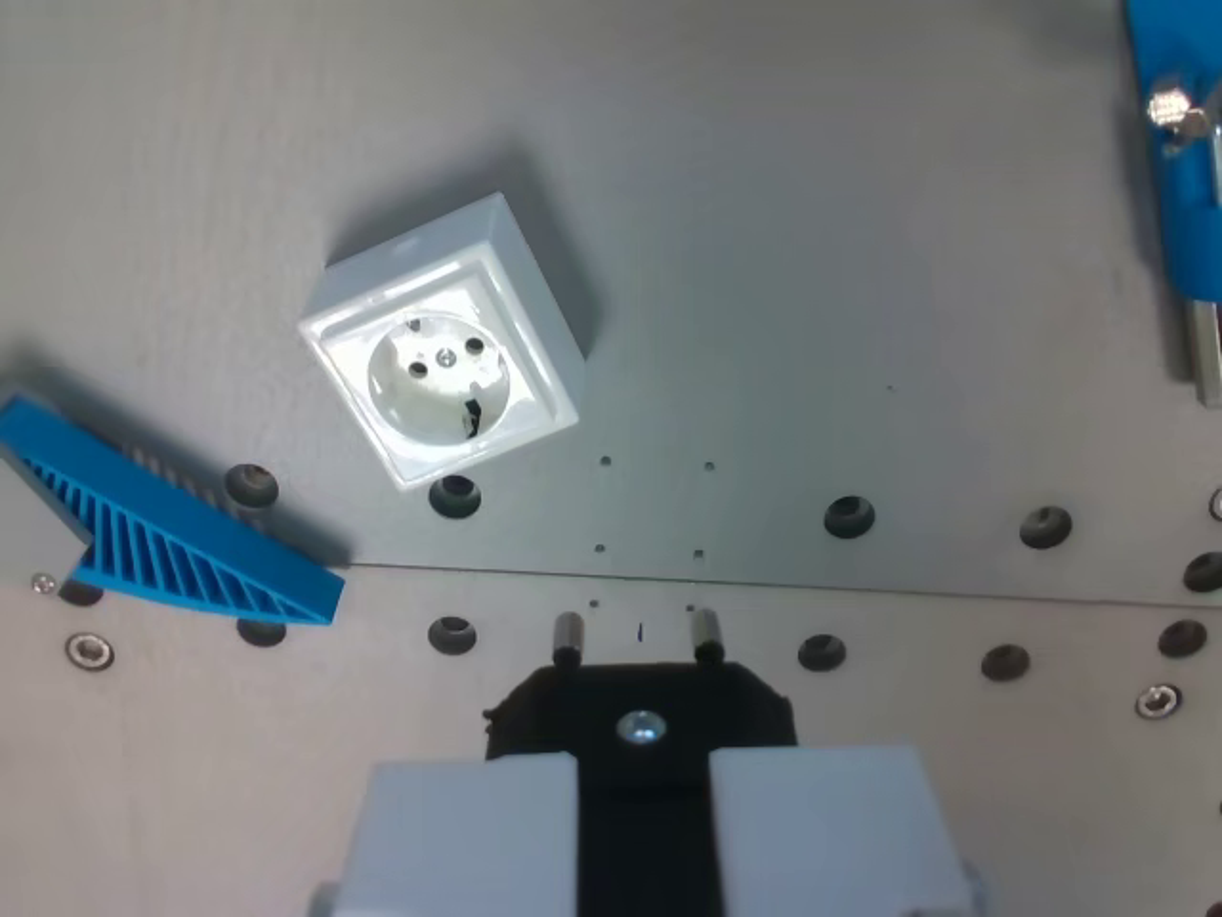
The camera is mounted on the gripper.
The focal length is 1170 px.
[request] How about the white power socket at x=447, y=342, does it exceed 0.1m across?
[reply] no
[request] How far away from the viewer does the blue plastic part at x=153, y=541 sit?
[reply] 0.380m
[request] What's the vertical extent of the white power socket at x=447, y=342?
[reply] 0.052m
